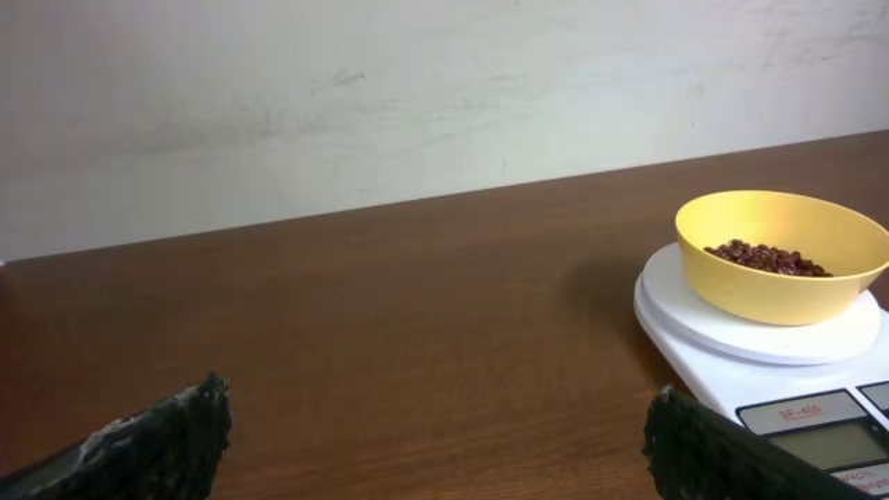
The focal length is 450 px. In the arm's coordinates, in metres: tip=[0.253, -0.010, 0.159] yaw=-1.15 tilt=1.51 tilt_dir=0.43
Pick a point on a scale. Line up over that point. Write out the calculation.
Scale: at (792, 379)
Spot straight below the gripper: below the image
Offset right in the image: about 0.190 m
Offset up in the image: about 0.128 m
Image right, in the arm's axes = (cos(yaw), sin(yaw)) = (cos(-1.15), sin(-1.15)) = (0.408, -0.913)
Image up, in the arm's axes = (-sin(yaw), cos(yaw)) = (0.913, 0.408)
Move = offset right * image right + offset up * image up = 0.190 * (0.408, -0.913) + 0.128 * (0.913, 0.408) = (0.194, -0.121) m
Goal = tip + move = (0.253, -0.010) + (0.194, -0.121) = (0.447, -0.131) m
Distance to move = sqrt(0.194^2 + (-0.121)^2) = 0.229 m
Lined up before the move (within 0.02 m)? 0.229 >= 0.02, so no
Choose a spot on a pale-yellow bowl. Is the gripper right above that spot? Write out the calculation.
Pale-yellow bowl: at (798, 222)
Spot straight below the gripper: below the image
Offset right in the image: about 0.251 m
Offset up in the image: about 0.234 m
Image right, in the arm's axes = (cos(yaw), sin(yaw)) = (cos(-1.15), sin(-1.15)) = (0.408, -0.913)
Image up, in the arm's axes = (-sin(yaw), cos(yaw)) = (0.913, 0.408)
Move = offset right * image right + offset up * image up = 0.251 * (0.408, -0.913) + 0.234 * (0.913, 0.408) = (0.316, -0.134) m
Goal = tip + move = (0.253, -0.010) + (0.316, -0.134) = (0.569, -0.144) m
Distance to move = sqrt(0.316^2 + (-0.134)^2) = 0.343 m
Lined up (within 0.02 m)? 0.343 >= 0.02, so no
